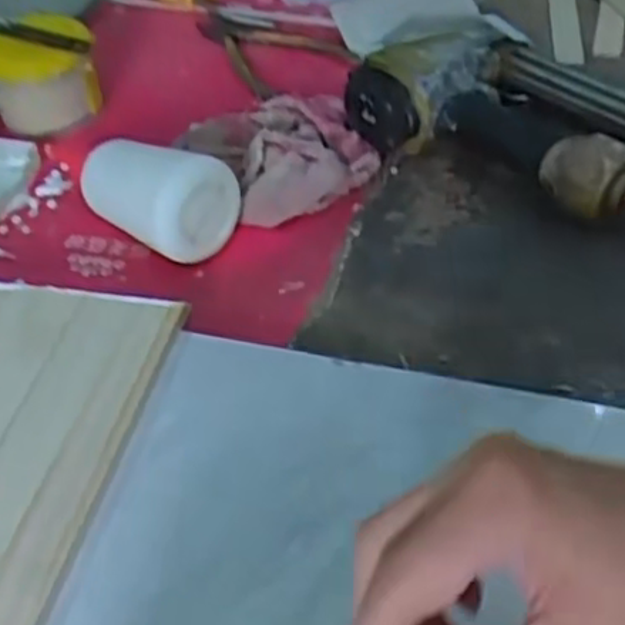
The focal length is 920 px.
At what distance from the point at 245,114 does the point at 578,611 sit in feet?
1.562

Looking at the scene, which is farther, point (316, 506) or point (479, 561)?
point (316, 506)

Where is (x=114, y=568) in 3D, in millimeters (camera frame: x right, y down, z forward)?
(-83, 108, 399)

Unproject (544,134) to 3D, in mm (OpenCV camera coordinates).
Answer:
(154, -118, 602)

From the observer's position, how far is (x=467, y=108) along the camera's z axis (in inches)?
23.67

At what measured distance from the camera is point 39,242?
1.995ft

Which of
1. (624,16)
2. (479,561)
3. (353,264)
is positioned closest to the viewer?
(479,561)

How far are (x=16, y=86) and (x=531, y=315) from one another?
39.7cm

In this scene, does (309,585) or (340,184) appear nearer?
(309,585)

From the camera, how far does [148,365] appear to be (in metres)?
0.482

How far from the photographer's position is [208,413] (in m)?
0.456

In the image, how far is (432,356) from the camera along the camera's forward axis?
50.0cm

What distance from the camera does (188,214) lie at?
543mm

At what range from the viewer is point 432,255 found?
55.9 centimetres

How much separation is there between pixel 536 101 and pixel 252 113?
0.200 meters

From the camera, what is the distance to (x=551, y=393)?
46.0cm

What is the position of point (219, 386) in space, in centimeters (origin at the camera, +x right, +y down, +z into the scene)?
(-4.6, 3.7, 46.9)

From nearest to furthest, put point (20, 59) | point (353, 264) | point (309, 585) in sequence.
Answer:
point (309, 585)
point (353, 264)
point (20, 59)

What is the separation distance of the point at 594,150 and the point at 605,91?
11.3 cm

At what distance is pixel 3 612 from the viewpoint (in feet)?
1.229

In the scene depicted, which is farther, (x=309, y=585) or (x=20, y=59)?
(x=20, y=59)

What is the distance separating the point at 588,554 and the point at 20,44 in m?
0.550

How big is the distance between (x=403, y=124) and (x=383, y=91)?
0.98 inches
